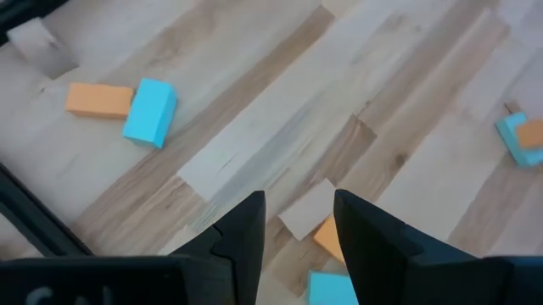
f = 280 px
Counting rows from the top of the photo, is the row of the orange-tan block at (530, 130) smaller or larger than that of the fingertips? The row number is smaller for the orange-tan block at (530, 130).
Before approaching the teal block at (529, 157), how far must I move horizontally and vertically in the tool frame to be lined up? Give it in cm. The gripper should go 29.1 cm right and 5.6 cm down.
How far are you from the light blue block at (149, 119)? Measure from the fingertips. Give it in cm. It's 20.5 cm.
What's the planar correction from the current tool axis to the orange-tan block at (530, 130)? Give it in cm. Go 28.1 cm right and 2.3 cm down.
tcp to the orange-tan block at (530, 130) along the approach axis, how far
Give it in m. 0.206 m from the fingertips.
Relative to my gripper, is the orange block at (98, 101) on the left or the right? For the orange block at (98, 101), it's left.
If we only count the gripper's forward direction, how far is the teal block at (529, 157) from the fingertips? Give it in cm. It's 20.7 cm.
